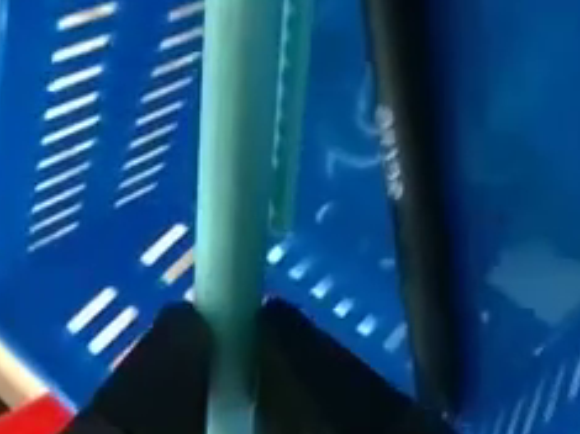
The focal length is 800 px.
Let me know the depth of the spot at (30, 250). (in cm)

17.0 centimeters.

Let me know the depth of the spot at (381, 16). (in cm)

13.6 centimeters.

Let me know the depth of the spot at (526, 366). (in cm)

16.9 centimeters.

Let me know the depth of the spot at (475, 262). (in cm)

16.2 centimeters.

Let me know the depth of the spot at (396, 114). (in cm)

14.4 centimeters.

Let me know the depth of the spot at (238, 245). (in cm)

9.2 centimeters.

